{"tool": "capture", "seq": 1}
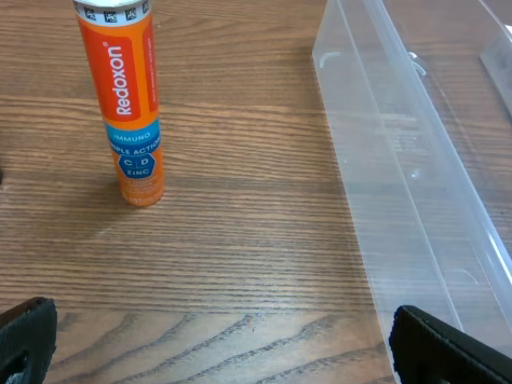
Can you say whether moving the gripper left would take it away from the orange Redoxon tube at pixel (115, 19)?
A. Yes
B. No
B
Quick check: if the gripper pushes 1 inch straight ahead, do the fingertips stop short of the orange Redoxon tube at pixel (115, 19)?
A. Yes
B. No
A
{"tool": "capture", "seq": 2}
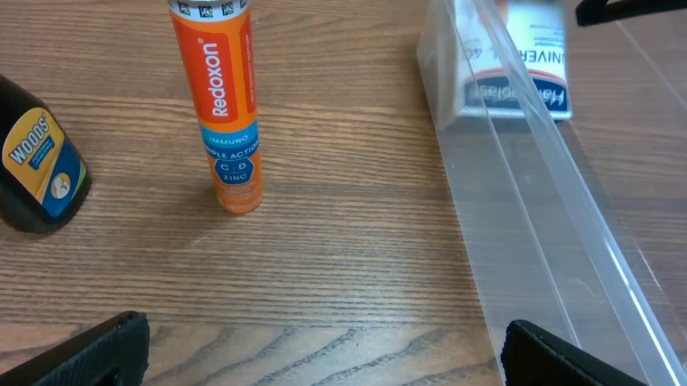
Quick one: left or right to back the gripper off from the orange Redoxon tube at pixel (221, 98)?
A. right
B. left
A
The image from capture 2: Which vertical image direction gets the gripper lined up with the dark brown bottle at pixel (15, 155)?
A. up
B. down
A
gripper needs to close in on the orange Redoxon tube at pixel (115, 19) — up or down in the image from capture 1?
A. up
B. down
A
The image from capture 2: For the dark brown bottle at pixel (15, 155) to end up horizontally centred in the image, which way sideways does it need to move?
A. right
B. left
A
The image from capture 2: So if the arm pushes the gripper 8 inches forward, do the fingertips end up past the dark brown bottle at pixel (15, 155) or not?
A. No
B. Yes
B
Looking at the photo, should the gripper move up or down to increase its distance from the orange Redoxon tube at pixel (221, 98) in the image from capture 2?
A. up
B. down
B
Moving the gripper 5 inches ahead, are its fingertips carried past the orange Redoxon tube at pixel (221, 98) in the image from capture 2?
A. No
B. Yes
B
